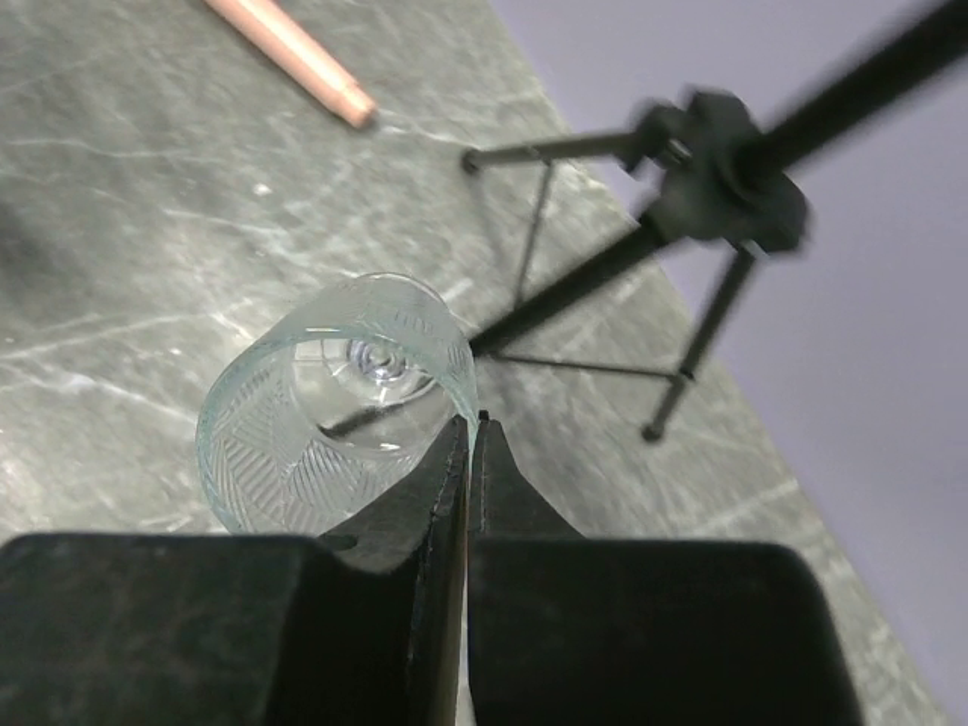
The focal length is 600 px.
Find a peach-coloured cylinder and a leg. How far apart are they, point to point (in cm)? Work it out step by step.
Peach-coloured cylinder: pixel (260, 21), depth ≈ 43.8 cm
Leg: pixel (741, 265), depth ≈ 24.2 cm
Gap in the image plane ≈ 34.8 cm
Depth gap = 43.8 - 24.2 = 19.6 cm
Straight-line distance = √(gap in the image plane² + depth gap²) = √(34.8² + 19.6²) = 39.9 cm
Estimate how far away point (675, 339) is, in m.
0.54
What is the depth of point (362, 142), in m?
0.48
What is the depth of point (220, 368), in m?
0.41
